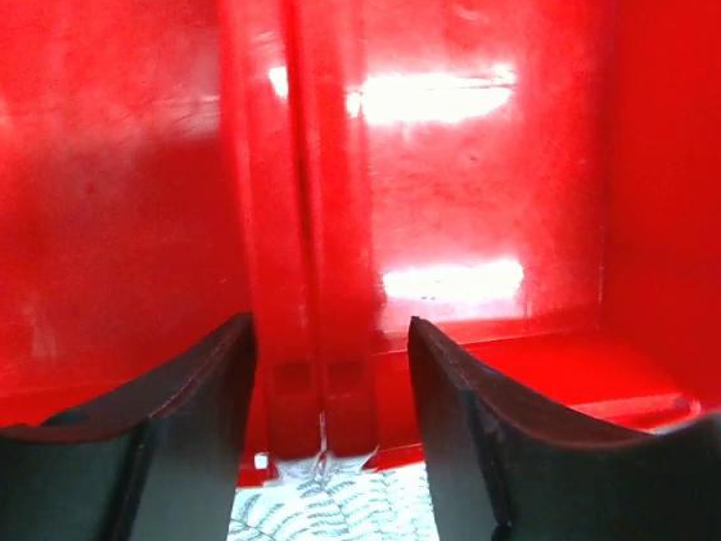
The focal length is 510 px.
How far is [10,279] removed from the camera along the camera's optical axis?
15.2 centimetres

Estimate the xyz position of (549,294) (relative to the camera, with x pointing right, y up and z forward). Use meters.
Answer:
(0.068, -0.009, 0.183)

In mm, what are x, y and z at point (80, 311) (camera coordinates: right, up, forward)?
(-91, -13, 158)

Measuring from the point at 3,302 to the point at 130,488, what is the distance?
128mm

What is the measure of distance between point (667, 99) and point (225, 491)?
161mm

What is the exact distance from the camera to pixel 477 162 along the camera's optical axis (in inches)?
6.58

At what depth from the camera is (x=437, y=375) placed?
10.6 centimetres

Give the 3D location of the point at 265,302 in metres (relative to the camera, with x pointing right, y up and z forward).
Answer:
(-0.022, -0.007, 0.116)

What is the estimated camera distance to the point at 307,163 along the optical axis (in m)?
0.111

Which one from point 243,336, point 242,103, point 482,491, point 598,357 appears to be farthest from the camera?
point 598,357

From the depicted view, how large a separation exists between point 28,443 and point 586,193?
177 millimetres

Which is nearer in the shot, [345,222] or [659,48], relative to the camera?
[345,222]

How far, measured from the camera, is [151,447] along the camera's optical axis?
65 millimetres

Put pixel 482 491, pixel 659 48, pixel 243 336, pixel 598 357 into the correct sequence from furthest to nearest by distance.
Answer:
pixel 598 357
pixel 659 48
pixel 243 336
pixel 482 491

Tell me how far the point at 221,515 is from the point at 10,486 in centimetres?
7.3

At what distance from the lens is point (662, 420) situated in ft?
0.526

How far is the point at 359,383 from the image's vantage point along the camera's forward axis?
0.124 meters

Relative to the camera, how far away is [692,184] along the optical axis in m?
0.146

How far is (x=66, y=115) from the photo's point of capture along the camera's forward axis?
14.4 cm

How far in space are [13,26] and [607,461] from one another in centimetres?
17.4

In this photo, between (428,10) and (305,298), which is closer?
(305,298)

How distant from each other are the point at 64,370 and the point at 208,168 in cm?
8.4
